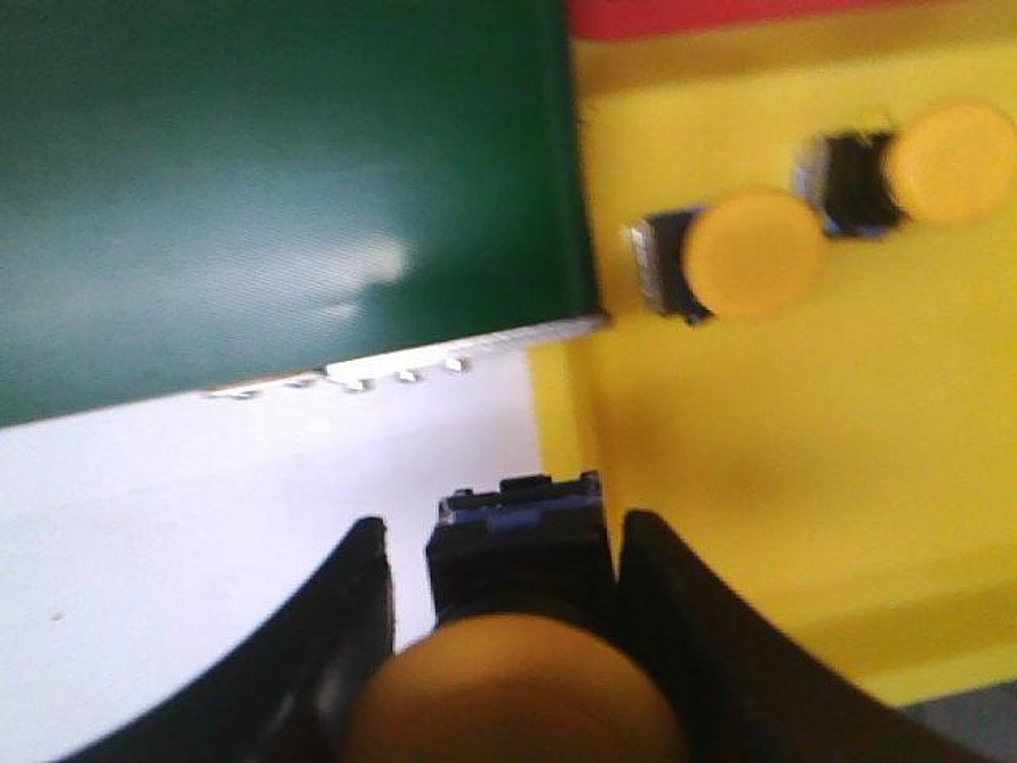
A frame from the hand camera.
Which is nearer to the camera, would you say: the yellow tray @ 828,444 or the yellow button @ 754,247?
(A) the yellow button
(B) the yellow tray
A
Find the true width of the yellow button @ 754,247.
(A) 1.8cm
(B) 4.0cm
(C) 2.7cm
B
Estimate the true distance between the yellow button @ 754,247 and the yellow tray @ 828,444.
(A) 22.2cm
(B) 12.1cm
B
